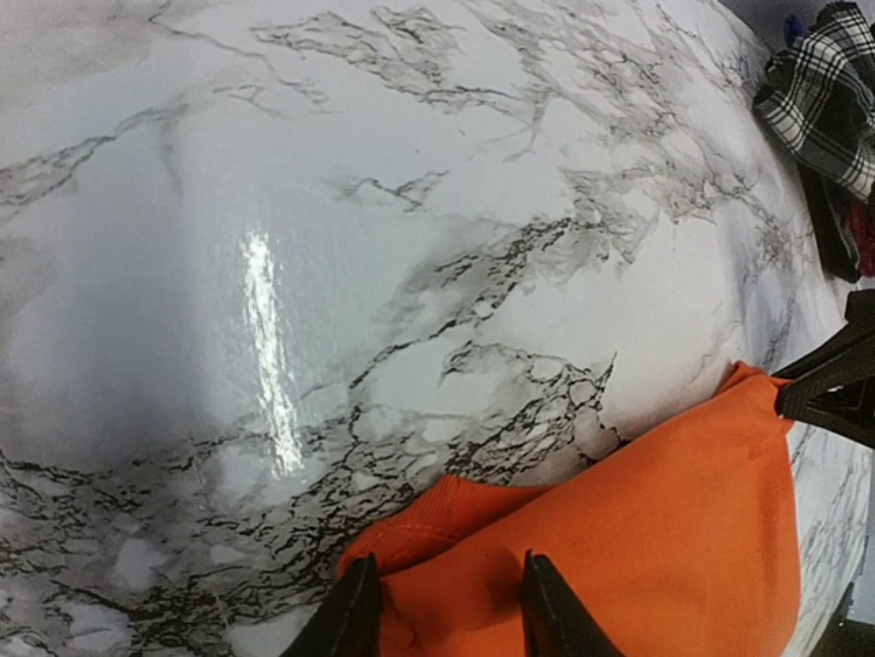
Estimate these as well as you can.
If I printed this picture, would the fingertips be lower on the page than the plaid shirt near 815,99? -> Yes
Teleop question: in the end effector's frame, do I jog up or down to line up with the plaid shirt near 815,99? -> Up
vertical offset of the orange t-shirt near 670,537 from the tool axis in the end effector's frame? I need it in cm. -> Down 4.3 cm
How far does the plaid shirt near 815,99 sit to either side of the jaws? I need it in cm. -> Right 27.9 cm
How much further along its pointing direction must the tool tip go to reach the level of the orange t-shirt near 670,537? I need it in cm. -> 4.2 cm
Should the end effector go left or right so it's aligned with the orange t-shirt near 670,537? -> Right
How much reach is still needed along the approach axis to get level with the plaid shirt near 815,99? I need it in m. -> 0.232 m
